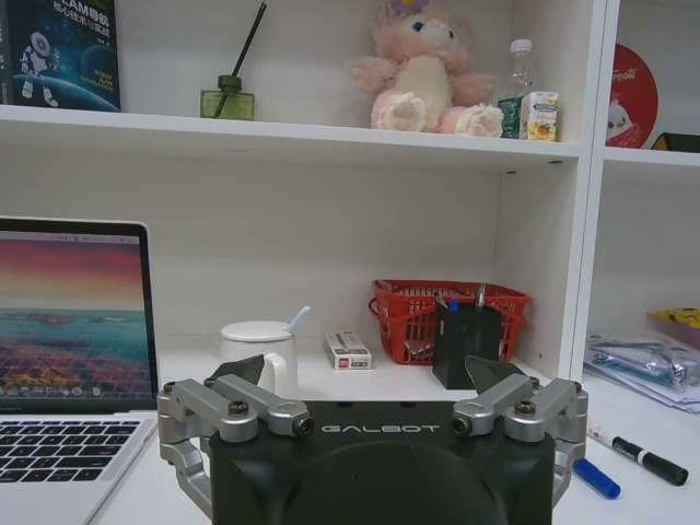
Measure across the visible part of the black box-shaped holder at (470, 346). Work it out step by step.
Real size: about 8.6 cm
Endpoints: (436, 344), (499, 349)
Size in pixels = sqrt((499 - 436)^2 + (349 - 344)^2) = 63 px
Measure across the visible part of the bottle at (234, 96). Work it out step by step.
Real size: about 8.9 cm
Endpoints: (201, 95), (254, 98)
Size in pixels = sqrt((254 - 201)^2 + (98 - 95)^2) = 53 px
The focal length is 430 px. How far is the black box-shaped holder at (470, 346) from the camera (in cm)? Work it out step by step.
Depth = focal length * real size / size in pixels = 430 * 8.6 / 63 = 58.7 cm
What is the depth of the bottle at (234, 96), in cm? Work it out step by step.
Depth = focal length * real size / size in pixels = 430 * 8.9 / 53 = 72.2 cm
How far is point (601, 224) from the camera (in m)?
0.86
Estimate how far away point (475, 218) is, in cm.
83.7
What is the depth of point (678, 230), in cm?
88.0
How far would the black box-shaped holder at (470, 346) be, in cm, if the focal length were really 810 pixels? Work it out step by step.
Depth = focal length * real size / size in pixels = 810 * 8.6 / 63 = 110.6 cm
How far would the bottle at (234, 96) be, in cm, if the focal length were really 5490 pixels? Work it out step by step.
Depth = focal length * real size / size in pixels = 5490 * 8.9 / 53 = 921.9 cm
